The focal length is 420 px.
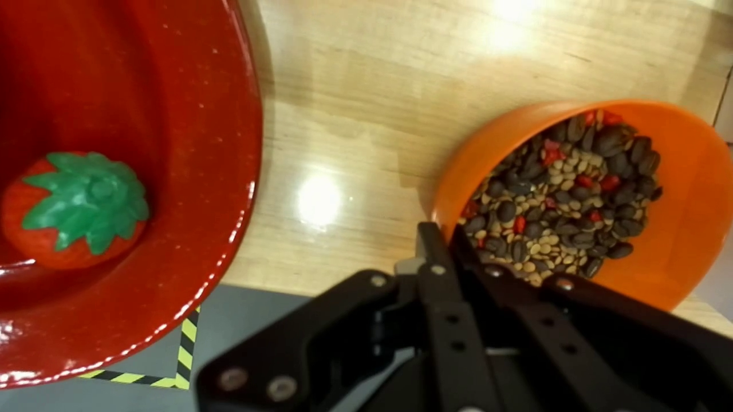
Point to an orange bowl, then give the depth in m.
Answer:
[687,194], 0.188 m

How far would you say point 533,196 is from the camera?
201 mm

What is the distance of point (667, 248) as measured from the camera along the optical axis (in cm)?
20.0

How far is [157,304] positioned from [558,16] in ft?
0.70

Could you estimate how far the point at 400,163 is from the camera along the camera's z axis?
195 mm

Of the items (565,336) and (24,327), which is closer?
(565,336)

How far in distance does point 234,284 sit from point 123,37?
125mm

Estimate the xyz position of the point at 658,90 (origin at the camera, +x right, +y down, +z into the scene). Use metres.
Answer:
(0.130, -0.052, 0.187)

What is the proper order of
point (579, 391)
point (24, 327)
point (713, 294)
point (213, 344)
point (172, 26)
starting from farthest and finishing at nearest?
point (213, 344) → point (713, 294) → point (24, 327) → point (172, 26) → point (579, 391)

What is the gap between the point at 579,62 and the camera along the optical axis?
0.18 meters

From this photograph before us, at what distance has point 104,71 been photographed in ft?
0.53

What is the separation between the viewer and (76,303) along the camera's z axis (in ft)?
0.64

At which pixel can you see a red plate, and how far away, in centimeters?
(189, 274), 18.8 centimeters

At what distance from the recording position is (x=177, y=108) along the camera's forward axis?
15.8cm

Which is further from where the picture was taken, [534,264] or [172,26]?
[534,264]

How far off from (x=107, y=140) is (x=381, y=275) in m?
0.13

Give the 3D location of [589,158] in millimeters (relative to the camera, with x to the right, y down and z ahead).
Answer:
(102, -22, 193)

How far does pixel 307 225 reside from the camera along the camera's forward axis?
0.21 metres

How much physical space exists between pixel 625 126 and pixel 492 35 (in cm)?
7.4
